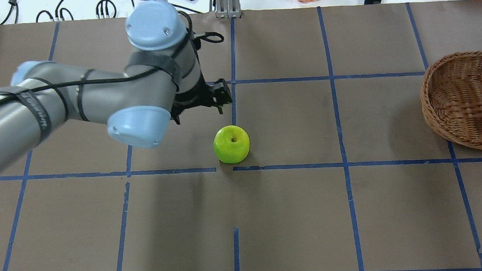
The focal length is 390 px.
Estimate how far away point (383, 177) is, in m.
0.860
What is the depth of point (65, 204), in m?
0.870
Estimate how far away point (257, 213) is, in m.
0.837
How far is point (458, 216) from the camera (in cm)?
81.3
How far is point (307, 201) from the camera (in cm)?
84.1
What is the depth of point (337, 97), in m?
0.948
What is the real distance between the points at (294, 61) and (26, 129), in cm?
72.0
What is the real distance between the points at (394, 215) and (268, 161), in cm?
28.9
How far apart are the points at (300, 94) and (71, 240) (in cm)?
62.1
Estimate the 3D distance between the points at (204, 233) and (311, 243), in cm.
22.2
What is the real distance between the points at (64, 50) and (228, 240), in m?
0.684
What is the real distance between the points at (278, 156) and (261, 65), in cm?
26.0
